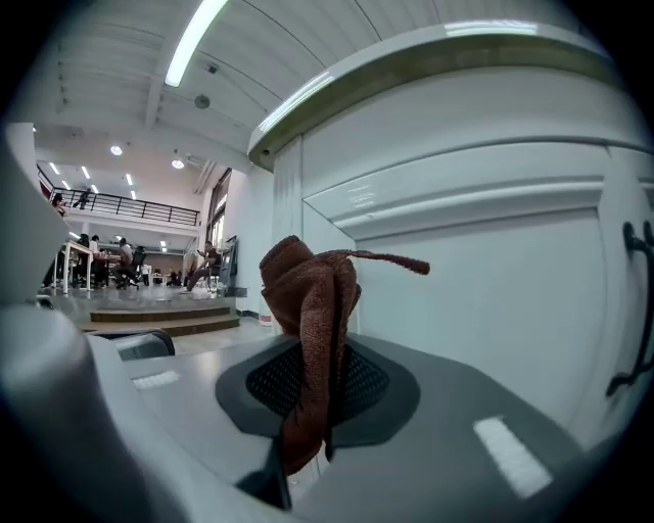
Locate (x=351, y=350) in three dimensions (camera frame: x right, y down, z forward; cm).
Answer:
(1.4, 5.2, 7.6)

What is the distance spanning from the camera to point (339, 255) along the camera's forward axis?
91 millimetres

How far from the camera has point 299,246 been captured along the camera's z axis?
95 millimetres

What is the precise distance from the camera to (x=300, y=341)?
8.4 cm

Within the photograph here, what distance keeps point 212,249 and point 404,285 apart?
3985 mm

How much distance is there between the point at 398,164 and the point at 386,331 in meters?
0.119

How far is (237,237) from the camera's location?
2.736 meters

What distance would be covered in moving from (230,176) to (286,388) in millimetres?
5187

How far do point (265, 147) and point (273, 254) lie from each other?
17.4cm

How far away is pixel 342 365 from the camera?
0.257 feet

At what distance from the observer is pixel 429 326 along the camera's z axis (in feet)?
0.270

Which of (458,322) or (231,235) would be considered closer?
(458,322)

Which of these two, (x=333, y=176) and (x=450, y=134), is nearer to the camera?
(x=450, y=134)

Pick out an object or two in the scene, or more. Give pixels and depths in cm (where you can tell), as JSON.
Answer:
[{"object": "cabinet door", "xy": [480, 277]}, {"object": "cloth", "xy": [309, 307], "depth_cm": 8.1}]

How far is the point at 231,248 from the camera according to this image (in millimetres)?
2686

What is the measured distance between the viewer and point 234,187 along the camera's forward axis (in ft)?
10.582

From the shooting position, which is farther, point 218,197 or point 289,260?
point 218,197

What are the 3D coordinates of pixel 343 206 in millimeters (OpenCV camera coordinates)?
(14, -39, 119)
